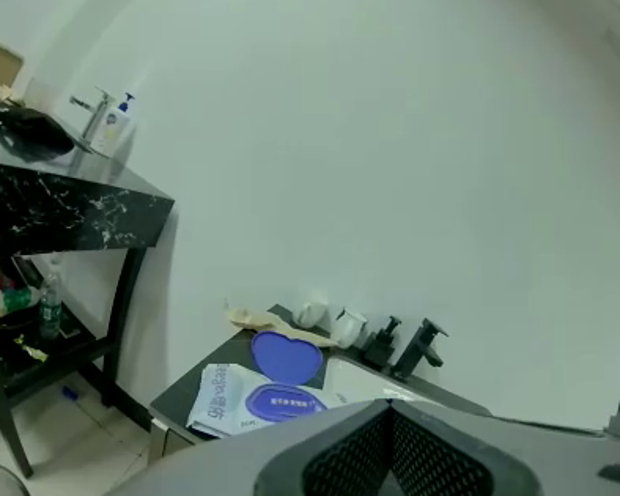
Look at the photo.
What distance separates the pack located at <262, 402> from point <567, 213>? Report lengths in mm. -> 968
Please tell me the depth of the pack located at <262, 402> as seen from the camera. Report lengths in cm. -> 24.7
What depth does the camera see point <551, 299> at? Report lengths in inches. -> 19.6
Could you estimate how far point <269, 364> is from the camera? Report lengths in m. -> 0.316
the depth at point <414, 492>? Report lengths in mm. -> 58
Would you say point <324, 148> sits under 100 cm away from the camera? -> Yes.
